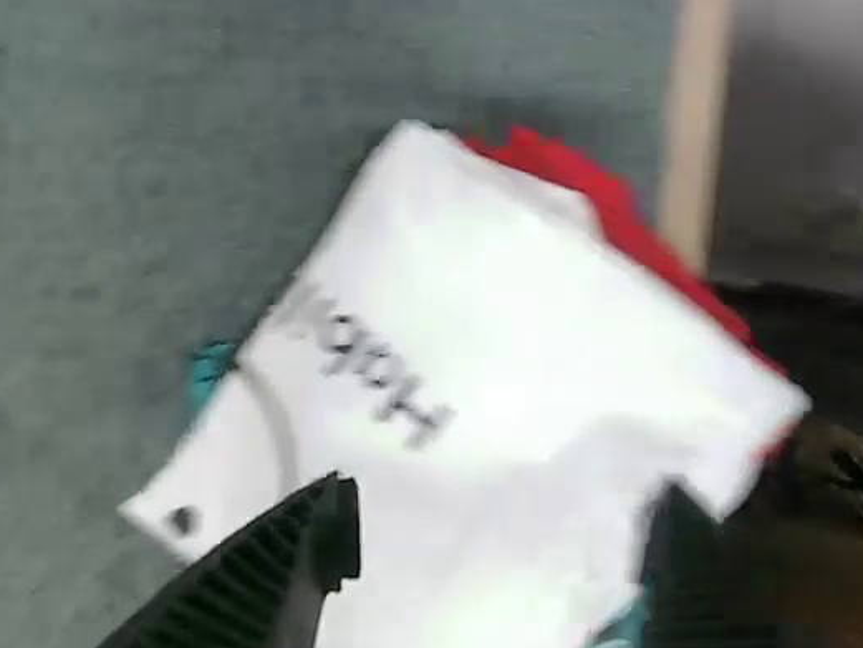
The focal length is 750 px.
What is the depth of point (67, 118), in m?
0.31
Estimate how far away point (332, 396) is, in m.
0.25
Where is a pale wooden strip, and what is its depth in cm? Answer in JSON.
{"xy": [699, 121], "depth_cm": 28.3}
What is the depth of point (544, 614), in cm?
23.7
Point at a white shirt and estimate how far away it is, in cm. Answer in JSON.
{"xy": [506, 436], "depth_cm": 24.2}
